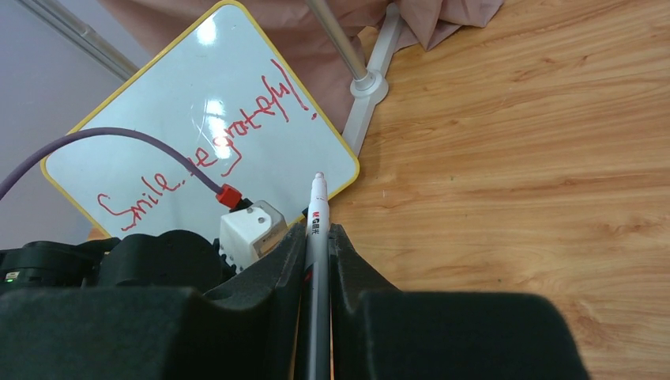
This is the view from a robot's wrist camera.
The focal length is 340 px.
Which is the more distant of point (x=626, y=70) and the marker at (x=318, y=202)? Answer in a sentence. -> Point (x=626, y=70) is the more distant one.
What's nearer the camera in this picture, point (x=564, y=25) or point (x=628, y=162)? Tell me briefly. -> Point (x=628, y=162), I think.
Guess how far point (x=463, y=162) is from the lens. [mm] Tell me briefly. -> 433 mm.
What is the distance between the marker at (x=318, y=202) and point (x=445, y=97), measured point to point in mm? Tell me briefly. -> roughly 400 mm
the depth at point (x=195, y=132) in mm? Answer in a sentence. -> Point (x=195, y=132) sits about 444 mm away.
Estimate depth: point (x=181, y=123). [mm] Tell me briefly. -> About 440 mm.
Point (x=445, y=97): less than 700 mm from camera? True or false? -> True
